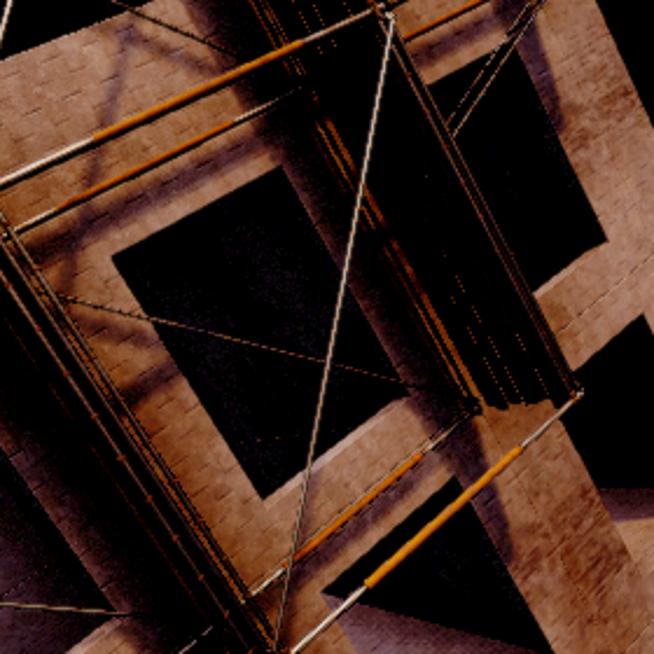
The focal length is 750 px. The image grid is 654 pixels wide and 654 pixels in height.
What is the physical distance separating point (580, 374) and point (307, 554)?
23.6 feet

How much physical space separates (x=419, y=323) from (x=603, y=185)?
13.0 ft

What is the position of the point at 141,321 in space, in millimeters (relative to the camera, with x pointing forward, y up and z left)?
(7194, 22, 1816)

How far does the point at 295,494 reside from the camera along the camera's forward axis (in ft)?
25.1

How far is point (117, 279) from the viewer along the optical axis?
7.16 meters

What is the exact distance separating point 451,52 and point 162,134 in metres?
4.05

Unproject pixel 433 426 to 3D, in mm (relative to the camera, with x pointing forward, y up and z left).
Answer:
(8678, -1195, -1201)

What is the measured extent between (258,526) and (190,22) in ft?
17.0

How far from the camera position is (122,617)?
652cm

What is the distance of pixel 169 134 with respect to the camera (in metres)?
7.73

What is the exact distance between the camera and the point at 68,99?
7.28 m

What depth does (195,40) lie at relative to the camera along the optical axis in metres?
8.08

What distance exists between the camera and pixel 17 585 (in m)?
13.2

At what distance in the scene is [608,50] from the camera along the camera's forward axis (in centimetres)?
1130

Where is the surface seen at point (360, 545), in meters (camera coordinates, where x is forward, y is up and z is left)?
(7.92, -2.40, -0.35)

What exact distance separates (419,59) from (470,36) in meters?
0.93

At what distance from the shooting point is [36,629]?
43.2 ft

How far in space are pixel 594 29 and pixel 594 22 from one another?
10cm
